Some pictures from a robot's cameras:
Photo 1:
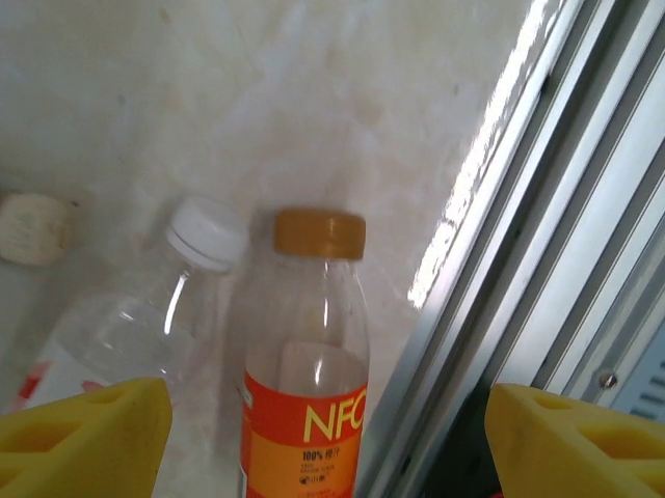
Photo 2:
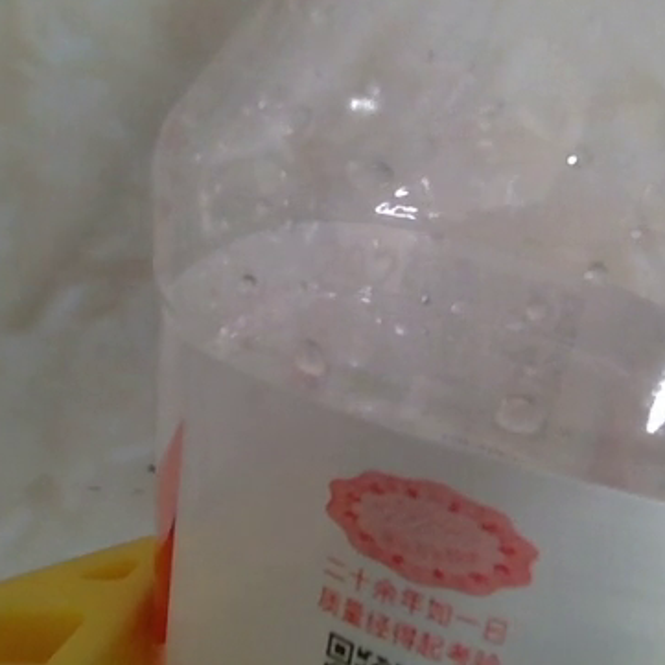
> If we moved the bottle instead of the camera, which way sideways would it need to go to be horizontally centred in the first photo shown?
right
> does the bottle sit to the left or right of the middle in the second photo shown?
right
